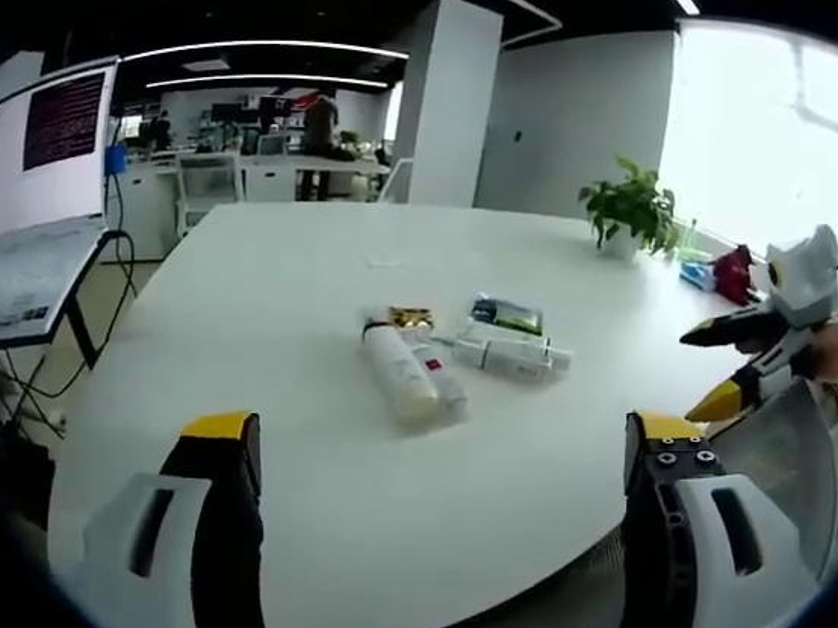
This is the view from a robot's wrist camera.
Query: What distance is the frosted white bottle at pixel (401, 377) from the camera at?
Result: 298 millimetres
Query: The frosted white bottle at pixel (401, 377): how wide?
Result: 45 millimetres
